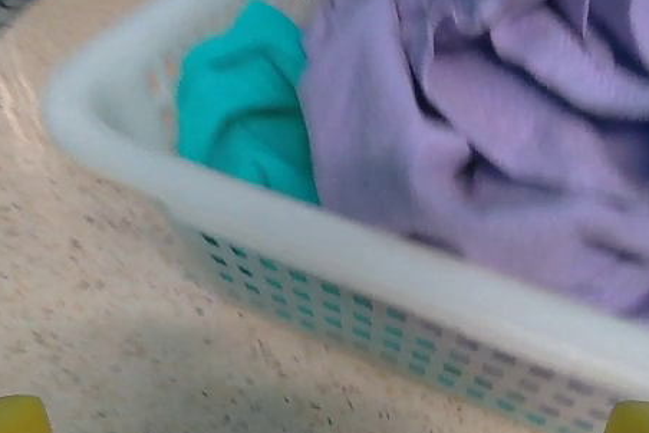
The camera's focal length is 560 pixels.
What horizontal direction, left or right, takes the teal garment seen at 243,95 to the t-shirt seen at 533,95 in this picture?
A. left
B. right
B

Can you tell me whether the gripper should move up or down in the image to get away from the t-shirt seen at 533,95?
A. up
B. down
B

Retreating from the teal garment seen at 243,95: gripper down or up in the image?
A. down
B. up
A

